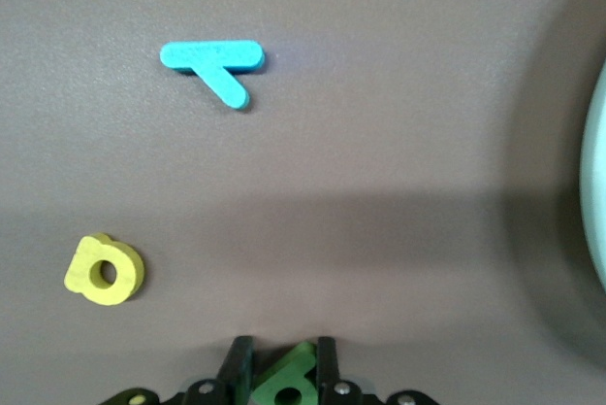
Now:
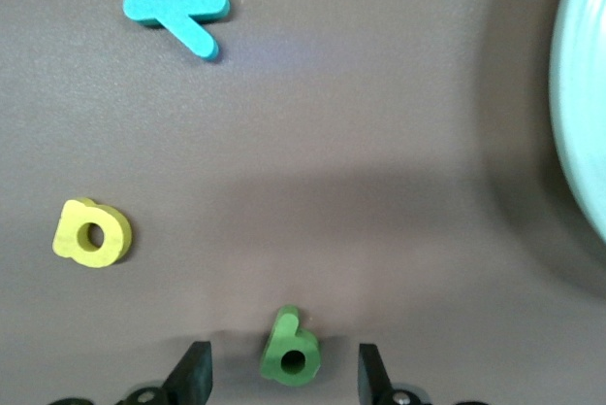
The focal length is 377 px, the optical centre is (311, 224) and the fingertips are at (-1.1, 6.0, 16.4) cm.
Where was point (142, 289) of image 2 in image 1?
[148, 329]
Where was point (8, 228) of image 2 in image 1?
[21, 257]
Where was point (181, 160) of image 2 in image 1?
[201, 204]
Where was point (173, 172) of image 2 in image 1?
[191, 214]
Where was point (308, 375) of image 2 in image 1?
out of view
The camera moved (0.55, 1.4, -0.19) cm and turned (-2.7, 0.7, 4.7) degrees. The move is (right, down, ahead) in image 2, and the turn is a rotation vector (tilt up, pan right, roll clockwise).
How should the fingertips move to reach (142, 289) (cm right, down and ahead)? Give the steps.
Match in image 1: (148, 329)
Lens distortion: small
Without the rotation = (148, 329) rotated by (2.7, -0.7, -4.7) degrees = (153, 324)
Parallax in y = 324 - 289 = 35 px
Pixels from centre = 324 - 224 = 100 px
Depth = (focal length × move down - pixels from centre × move ahead) / parallax = (377 × 1.4 - 100 × (-0.19)) / 35 = (527.8 - (-19)) / 35 = 546.8 / 35 = 15.6 cm
Right of the camera = (x - centre x) × depth / focal length = (142 - 311) × 15.6 / 377 = -7.0 cm
Down from the camera = (y - centre y) × depth / focal length = (289 - 224) × 15.6 / 377 = 2.7 cm
Offset = (right, down, depth) - fingertips = (-7.0, 2.7, 15.6) - (-1.1, 6.0, 16.4) = (-5.9, -3.3, -0.8) cm
Between the fingers? no
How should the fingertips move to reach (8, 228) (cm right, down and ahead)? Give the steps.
Match in image 1: (21, 257)
Lens distortion: small
Without the rotation = (21, 257) rotated by (2.7, -0.7, -4.7) degrees = (18, 263)
Parallax in y = 263 - 228 = 35 px
Pixels from centre = 263 - 224 = 39 px
Depth = (focal length × move down - pixels from centre × move ahead) / parallax = (377 × 1.4 - 39 × (-0.19)) / 35 = (527.8 - (-7.41)) / 35 = 535.21 / 35 = 15.3 cm
Right of the camera ≈ -12.5 cm
Down from the camera ≈ 0.2 cm
Offset = (right, down, depth) - fingertips = (-12.5, 0.2, 15.3) - (-1.1, 6.0, 16.4) = (-11.4, -5.8, -1.1) cm
Between the fingers? no
